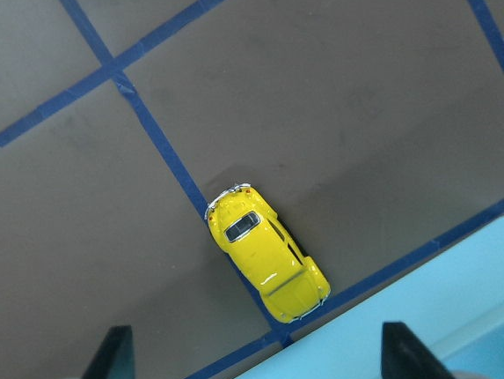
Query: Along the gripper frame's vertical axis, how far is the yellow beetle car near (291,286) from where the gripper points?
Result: 23 millimetres down
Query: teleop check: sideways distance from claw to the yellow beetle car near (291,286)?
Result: 34 millimetres right
